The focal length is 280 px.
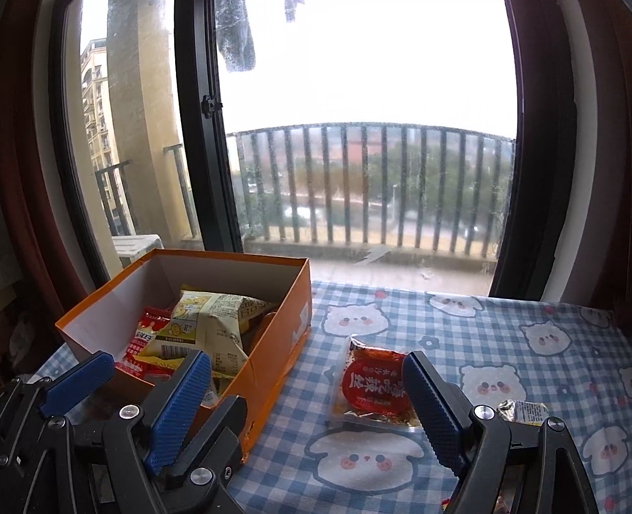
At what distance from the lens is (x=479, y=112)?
1.548 ft

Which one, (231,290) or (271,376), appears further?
(231,290)

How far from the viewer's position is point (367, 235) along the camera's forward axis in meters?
0.685

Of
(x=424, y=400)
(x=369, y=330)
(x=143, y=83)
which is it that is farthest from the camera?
(x=143, y=83)

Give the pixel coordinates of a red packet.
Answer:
[140,342]

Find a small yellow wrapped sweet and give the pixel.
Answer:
(525, 411)

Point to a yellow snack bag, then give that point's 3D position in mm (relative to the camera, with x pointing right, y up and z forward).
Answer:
(207, 326), at (-115, -72, 275)

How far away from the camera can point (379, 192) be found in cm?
62.7

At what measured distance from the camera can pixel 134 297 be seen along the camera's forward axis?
0.387 meters

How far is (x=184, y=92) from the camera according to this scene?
0.538m

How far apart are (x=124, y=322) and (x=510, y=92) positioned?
2.840 ft

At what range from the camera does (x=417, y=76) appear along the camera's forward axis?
479 millimetres

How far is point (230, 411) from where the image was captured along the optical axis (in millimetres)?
88

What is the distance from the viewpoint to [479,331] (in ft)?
1.208

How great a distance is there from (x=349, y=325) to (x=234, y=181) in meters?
0.501

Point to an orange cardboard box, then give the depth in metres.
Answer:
(275, 368), 0.275 metres

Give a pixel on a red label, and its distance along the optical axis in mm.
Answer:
(371, 385), 284 mm

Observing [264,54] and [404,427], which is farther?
[264,54]

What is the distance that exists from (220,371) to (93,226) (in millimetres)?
1193

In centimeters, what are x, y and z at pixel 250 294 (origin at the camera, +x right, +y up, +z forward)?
(-9.8, -5.5, 40.9)

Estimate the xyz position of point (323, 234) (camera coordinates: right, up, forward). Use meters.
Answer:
(0.018, 0.057, 0.719)

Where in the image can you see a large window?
[353, 126]

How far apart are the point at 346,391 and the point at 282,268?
176 mm
